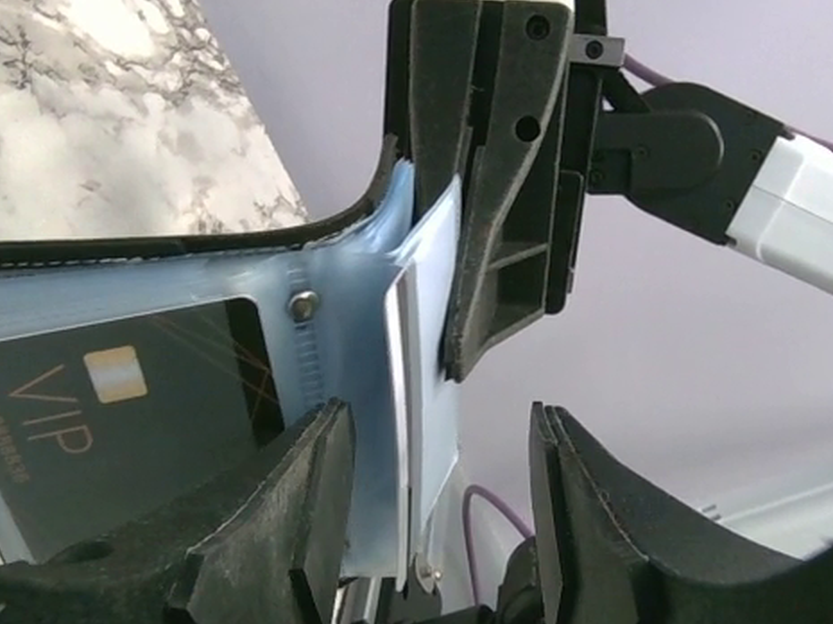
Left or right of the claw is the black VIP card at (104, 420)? left
